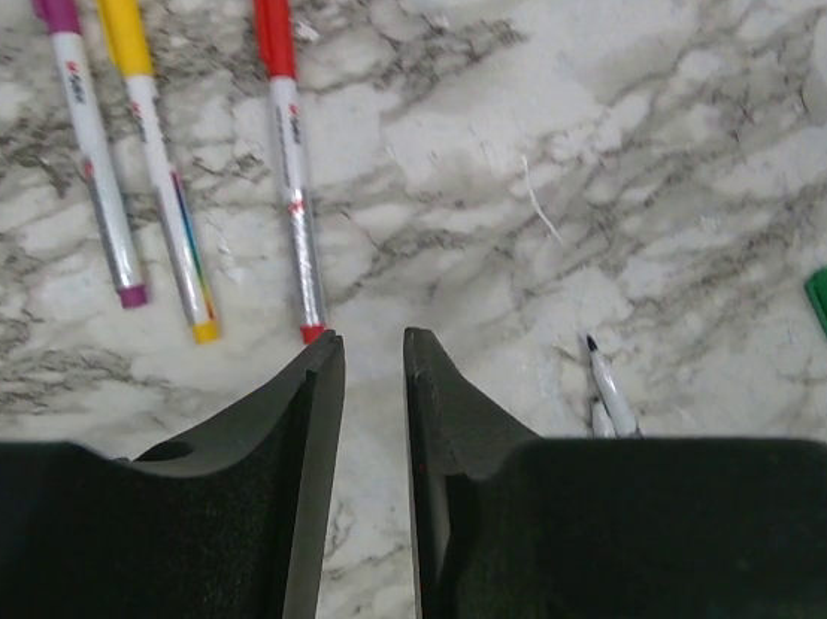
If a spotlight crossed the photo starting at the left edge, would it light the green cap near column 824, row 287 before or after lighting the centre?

After

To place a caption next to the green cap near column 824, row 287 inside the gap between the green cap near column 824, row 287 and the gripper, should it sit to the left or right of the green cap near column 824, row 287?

Left

